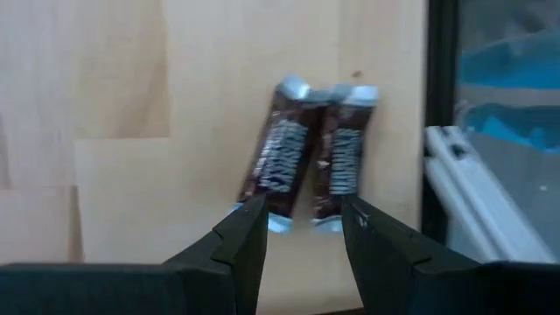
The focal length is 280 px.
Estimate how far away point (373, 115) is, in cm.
16.1
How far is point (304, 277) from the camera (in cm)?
16.5
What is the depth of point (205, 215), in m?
0.15
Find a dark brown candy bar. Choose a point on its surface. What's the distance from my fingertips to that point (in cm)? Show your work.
Where the fingertips would meet: pixel (308, 209), depth: about 11.0 cm
Dark brown candy bar: pixel (351, 108), depth: about 14.4 cm
Ahead = object depth - fingertip depth = 14.4 - 11.0 = 3.4 cm
Right of the fingertips: about 2.5 cm
Down from the fingertips: about -4.5 cm
Distance = sqrt(ahead^2 + right^2 + down^2) = sqrt(3.4^2 + 2.5^2 + (-4.5)^2) = 6.2 cm
